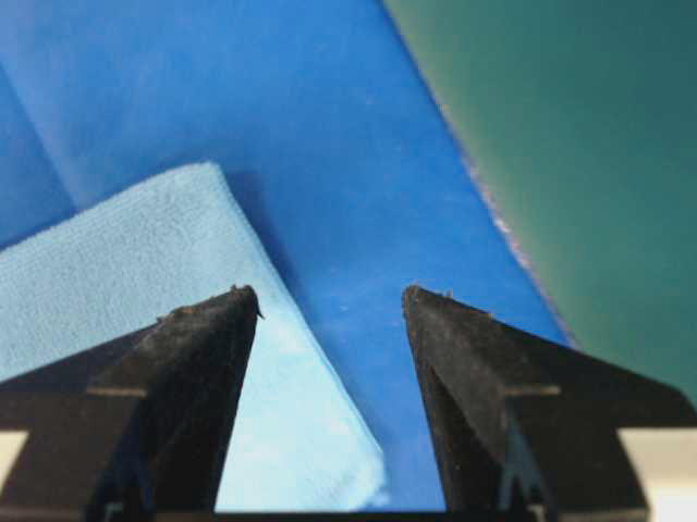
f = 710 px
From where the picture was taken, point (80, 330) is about 9.1 inches away.
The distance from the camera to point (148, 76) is 9.0 inches.
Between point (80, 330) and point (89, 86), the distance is 3.1 inches.
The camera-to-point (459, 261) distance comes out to 9.7 inches.
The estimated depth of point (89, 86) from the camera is 9.0 inches.
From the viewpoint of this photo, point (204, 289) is 9.1 inches away.
